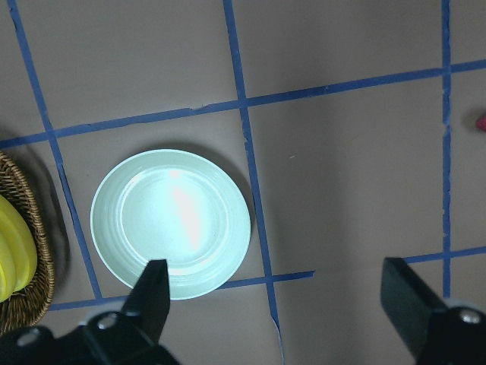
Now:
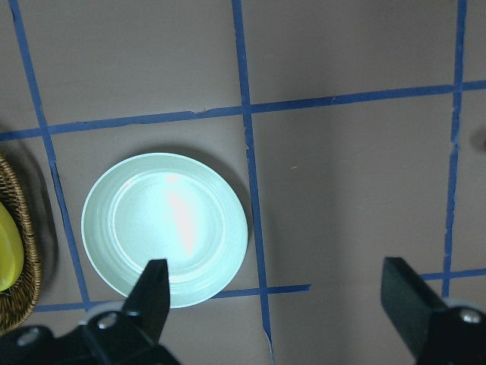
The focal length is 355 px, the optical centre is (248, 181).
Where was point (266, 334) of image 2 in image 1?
[274, 321]
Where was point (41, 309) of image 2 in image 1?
[55, 308]
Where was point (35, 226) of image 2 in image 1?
[46, 226]
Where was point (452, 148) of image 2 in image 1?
[444, 130]
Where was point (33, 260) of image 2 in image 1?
[46, 259]
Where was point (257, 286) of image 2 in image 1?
[262, 274]
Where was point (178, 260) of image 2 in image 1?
[185, 253]
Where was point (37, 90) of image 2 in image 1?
[41, 95]
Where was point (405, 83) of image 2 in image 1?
[395, 69]
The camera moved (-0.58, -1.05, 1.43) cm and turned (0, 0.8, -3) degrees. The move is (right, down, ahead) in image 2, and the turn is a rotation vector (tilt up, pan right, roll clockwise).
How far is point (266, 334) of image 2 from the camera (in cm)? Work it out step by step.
Same point in image 1: (274, 321)
Lens distortion: small
Corrected for the turn = (274, 321) rotated by (0, -0.8, 3) degrees = (262, 322)
Parallax in y = 322 - 334 = -12 px
Pixels from centre = 322 - 181 = 141 px
Depth = (focal length × move down - pixels from centre × move ahead) / parallax = (355 × (-1.05) - 141 × 1.43) / (-12) = (-372.75 - 201.63) / (-12) = -574.38 / (-12) = 47.9 cm
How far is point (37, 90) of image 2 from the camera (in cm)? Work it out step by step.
Same point in image 1: (41, 95)
Lens distortion: small
Corrected for the turn = (41, 95) rotated by (0, -0.8, 3) degrees = (39, 83)
Parallax in y = 83 - 90 = -7 px, too small to triangulate
Depth ≈ 40.5 cm
